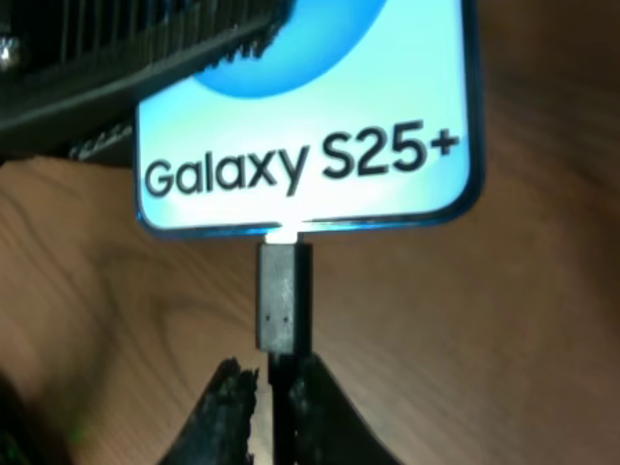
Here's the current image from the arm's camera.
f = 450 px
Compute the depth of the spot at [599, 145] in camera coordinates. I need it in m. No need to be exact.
0.30 m
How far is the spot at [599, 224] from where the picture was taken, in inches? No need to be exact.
11 in
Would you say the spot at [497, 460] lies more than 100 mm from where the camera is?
yes
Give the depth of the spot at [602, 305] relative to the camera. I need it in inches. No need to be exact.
11 in
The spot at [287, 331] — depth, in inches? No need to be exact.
4 in
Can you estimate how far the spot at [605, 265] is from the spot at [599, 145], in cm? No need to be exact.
8 cm
